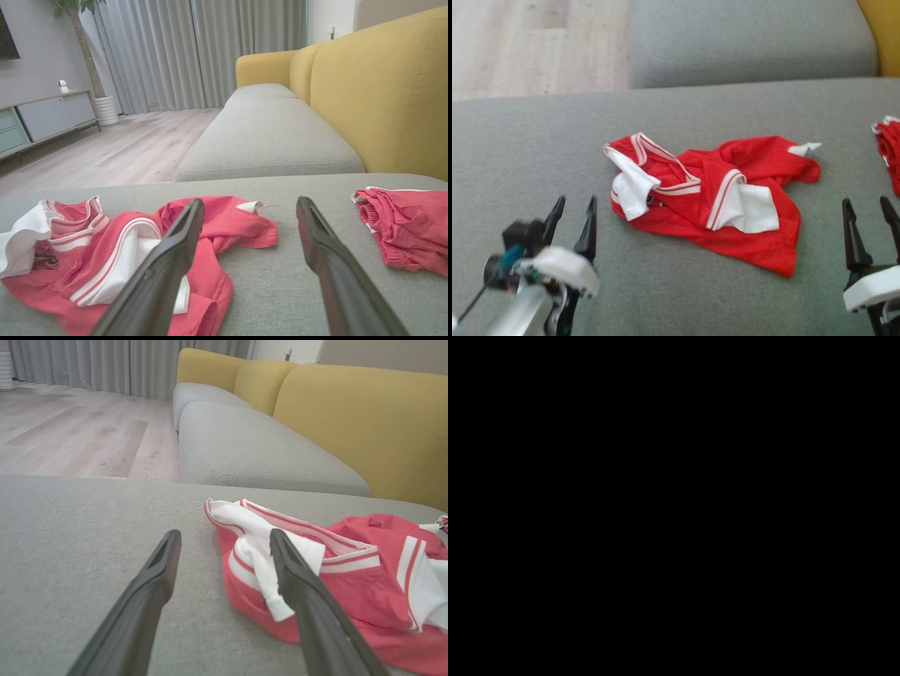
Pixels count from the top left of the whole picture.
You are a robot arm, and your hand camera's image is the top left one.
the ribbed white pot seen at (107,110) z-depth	3.27 m.
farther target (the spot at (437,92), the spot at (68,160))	The spot at (68,160).
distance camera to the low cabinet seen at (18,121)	2.06 m.
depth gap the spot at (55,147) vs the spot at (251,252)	2.30 m.
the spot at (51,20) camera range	2.84 m.
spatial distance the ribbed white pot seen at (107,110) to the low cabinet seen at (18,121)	1.29 m.
